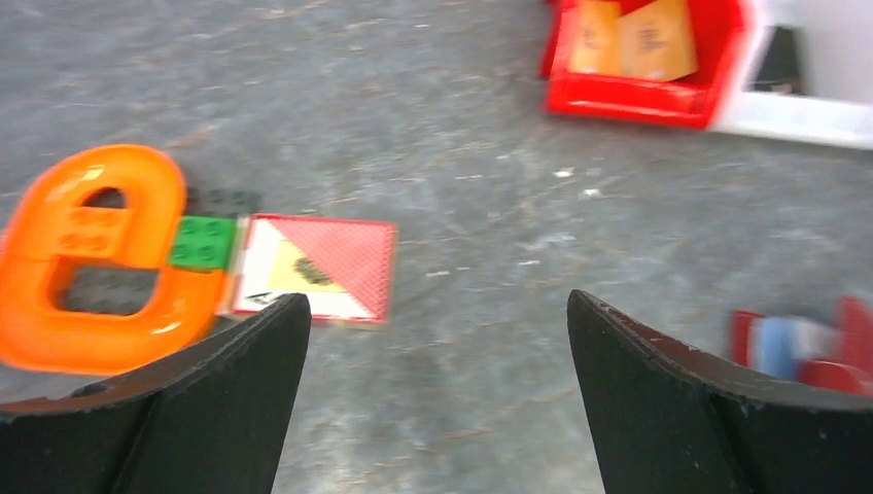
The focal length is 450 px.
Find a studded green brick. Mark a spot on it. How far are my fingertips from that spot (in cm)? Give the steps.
Where the fingertips would meet: at (438, 304), depth ~ 14.9 cm
Studded green brick: at (204, 236), depth ~ 26.4 cm
Ahead = object depth - fingertip depth = 26.4 - 14.9 = 11.5 cm
Right of the fingertips ~ -14.1 cm
Down from the fingertips ~ -2.6 cm
Straight-line distance = sqrt(ahead**2 + right**2 + down**2) = sqrt(11.5**2 + (-14.1)**2 + (-2.6)**2) = 18.4 cm
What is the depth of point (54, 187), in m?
0.272
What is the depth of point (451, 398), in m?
0.261
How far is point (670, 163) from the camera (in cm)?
33.3
